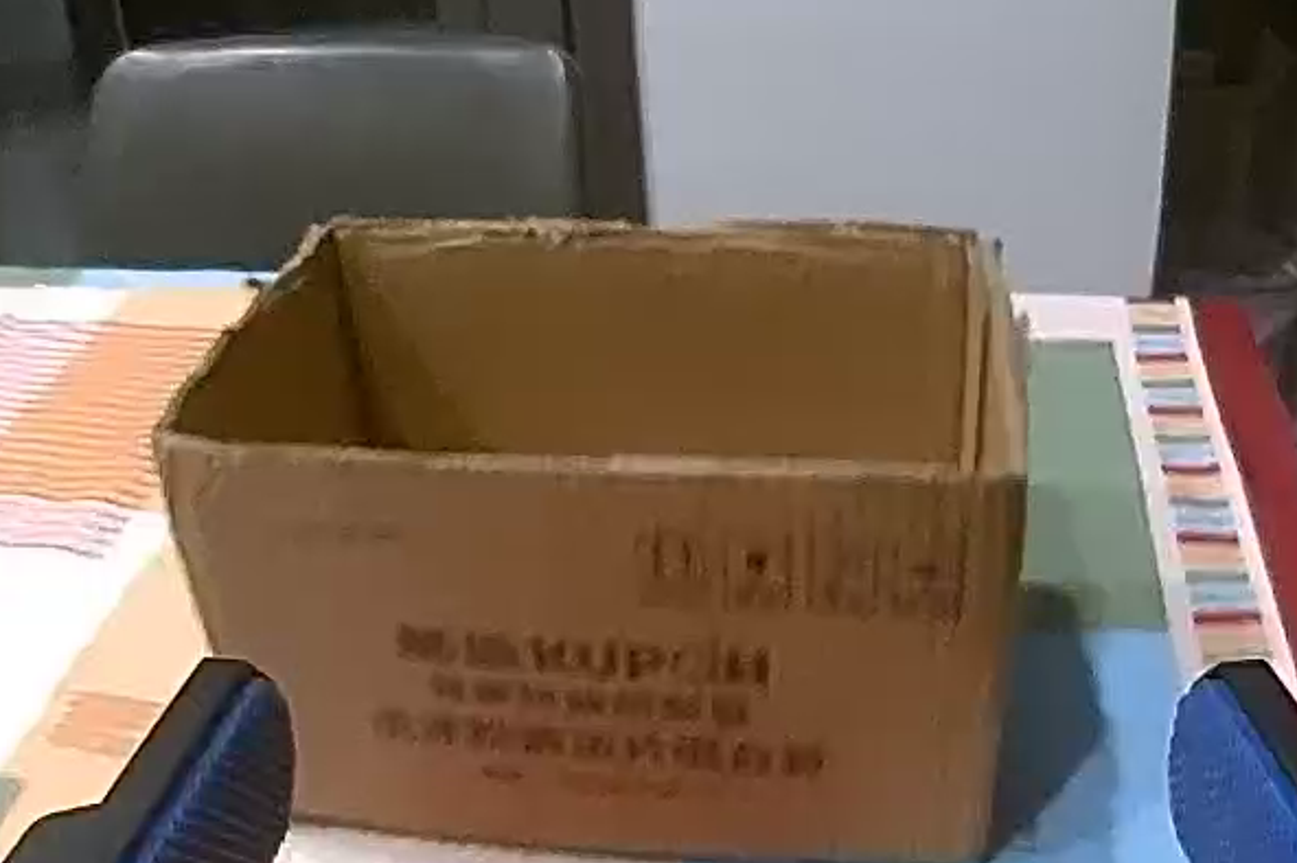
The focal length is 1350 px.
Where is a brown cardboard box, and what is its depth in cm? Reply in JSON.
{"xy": [597, 533], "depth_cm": 32.8}
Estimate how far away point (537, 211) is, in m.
0.79
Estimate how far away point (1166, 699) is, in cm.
44.1
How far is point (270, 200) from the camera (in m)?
0.82
